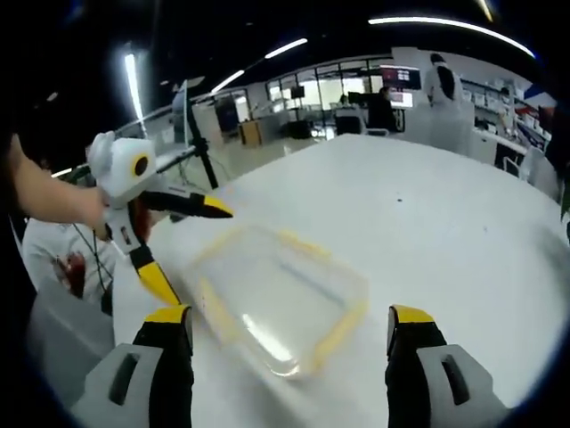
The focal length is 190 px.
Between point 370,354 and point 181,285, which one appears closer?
point 370,354

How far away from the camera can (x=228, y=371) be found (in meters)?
0.150

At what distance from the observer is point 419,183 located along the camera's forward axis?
0.400 metres

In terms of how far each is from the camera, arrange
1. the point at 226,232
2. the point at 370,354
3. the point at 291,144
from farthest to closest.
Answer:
the point at 291,144 > the point at 226,232 > the point at 370,354

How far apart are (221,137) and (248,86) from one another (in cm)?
175.4

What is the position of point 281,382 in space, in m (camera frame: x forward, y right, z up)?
(0.137, -0.006, -0.163)

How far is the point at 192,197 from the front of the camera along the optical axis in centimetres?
24.2

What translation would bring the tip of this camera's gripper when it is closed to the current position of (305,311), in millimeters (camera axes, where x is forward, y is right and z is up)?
(78, 9, -54)

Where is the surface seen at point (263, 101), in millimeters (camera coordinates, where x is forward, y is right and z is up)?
(4738, -737, 3484)

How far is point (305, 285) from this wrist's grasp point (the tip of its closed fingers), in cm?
11.4

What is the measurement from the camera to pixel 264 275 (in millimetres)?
263

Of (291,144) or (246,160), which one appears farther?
(291,144)

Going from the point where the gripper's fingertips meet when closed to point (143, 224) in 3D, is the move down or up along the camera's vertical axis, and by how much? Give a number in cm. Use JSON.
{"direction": "up", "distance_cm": 4.9}

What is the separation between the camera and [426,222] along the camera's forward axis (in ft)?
0.925

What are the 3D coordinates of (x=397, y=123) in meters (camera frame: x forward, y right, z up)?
(2.314, 1.714, 1.506)

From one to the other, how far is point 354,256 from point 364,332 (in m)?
0.118

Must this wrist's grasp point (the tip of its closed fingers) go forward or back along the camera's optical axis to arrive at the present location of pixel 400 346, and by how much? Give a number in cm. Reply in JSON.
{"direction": "back", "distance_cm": 6.5}

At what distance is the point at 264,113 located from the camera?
4824 mm

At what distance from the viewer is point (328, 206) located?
1.257ft

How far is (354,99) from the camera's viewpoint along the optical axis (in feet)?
12.188

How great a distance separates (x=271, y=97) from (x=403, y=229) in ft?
18.759

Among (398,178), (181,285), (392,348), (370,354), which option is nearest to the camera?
(392,348)

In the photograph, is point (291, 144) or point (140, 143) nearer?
point (140, 143)

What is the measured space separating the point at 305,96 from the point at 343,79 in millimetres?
1260

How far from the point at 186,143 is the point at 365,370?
2.298ft

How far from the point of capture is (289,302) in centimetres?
22.0

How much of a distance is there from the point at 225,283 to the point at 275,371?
15.2 cm
